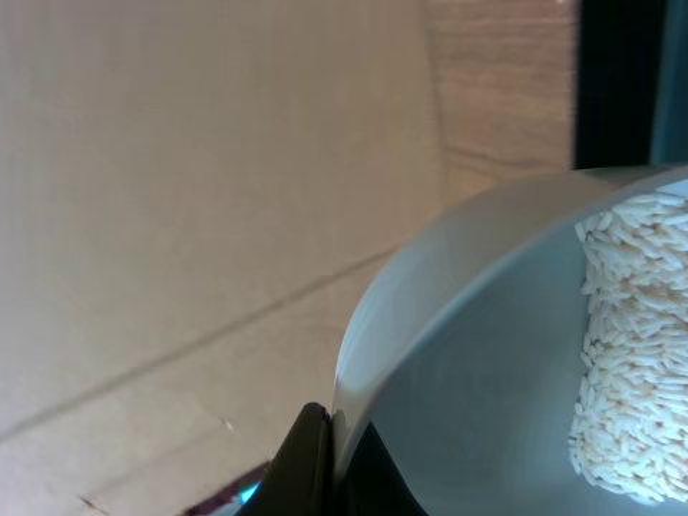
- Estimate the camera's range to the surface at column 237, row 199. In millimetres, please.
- 303 millimetres
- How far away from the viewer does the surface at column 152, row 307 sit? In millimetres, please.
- 301 millimetres
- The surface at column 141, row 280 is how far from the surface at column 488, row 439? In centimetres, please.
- 23.9 centimetres
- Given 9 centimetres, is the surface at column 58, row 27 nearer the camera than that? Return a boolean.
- false
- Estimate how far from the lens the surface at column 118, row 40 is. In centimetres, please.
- 24.1 centimetres
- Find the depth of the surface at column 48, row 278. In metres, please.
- 0.264 metres
